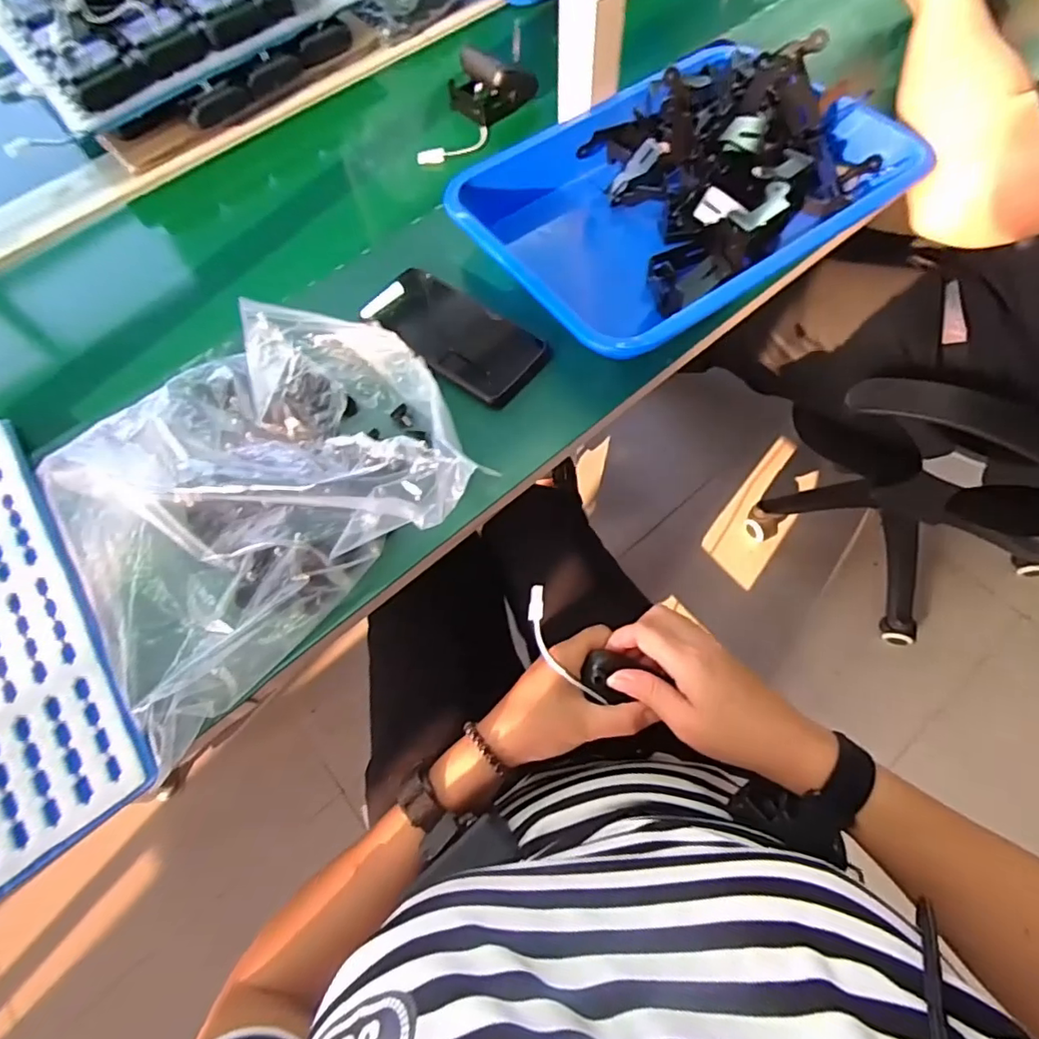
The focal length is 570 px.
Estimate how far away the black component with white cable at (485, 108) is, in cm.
61.2
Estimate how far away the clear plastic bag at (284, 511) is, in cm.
40.8
